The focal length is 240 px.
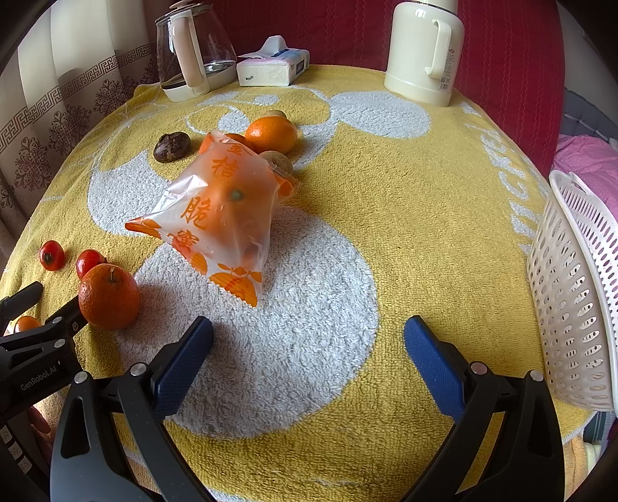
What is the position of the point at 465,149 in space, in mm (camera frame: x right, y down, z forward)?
(184, -120, 210)

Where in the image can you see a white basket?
[575, 309]

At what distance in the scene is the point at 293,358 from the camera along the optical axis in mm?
103

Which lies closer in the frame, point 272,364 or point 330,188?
point 272,364

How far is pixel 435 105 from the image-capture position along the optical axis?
28.0cm

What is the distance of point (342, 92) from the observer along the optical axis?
0.938 feet

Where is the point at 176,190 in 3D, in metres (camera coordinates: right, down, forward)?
(-0.062, -0.030, 0.099)

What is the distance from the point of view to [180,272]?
0.129 metres

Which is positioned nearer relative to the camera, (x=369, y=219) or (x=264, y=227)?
(x=264, y=227)

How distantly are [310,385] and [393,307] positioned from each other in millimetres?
57

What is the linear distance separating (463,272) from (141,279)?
20.5 cm

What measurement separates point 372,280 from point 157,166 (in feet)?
0.745

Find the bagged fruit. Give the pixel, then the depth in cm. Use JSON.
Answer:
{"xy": [220, 216], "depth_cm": 10.1}

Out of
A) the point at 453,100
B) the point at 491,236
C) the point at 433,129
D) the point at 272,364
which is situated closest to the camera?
the point at 272,364

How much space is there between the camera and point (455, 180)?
17.6cm

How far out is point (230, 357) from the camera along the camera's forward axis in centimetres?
10.2

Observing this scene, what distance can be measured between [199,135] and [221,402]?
0.257 metres

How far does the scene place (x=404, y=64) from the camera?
0.263 metres

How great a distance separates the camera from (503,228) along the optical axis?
5.75 inches
